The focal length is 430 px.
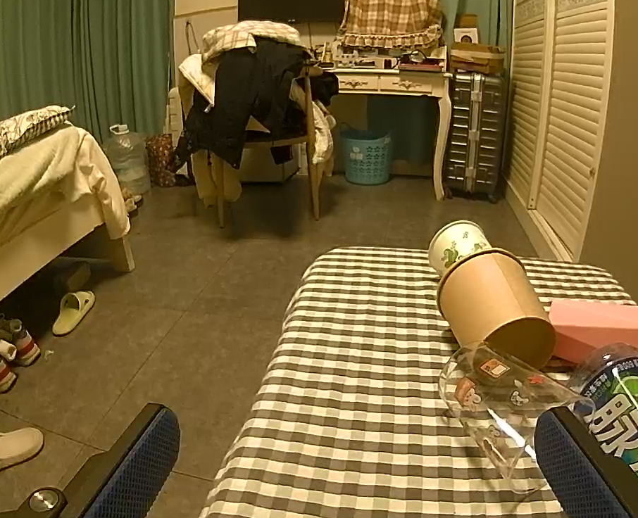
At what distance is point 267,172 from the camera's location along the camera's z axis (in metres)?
2.425

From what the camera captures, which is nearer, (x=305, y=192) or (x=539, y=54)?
(x=539, y=54)

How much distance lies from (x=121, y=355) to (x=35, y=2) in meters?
2.835

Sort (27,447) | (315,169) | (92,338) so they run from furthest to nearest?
(315,169) → (92,338) → (27,447)

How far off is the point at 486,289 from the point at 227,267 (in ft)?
4.622

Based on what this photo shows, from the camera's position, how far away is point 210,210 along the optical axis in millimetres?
2217

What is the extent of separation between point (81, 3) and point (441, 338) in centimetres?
370.5

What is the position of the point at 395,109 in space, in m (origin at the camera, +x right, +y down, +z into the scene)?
(0.441, -0.898, 2.456)

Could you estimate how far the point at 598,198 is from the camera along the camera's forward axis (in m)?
1.066

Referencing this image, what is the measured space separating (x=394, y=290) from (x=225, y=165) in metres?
1.608

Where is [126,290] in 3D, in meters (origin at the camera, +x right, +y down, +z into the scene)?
(-0.714, 0.107, 1.490)

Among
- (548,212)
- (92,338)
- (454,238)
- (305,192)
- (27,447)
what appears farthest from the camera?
(305,192)

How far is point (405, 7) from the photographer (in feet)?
7.084

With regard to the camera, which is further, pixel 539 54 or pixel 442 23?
pixel 442 23

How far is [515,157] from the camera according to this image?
7.060 ft

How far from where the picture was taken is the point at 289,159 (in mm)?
2366

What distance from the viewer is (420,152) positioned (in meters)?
2.521

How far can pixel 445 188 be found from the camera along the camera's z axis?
2320 millimetres

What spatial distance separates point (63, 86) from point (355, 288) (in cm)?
339.2

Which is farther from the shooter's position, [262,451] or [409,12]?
[409,12]

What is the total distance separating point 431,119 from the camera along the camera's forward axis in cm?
237.2

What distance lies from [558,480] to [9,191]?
1.264m

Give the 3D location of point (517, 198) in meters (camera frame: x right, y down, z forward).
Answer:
(1.016, -0.327, 2.063)
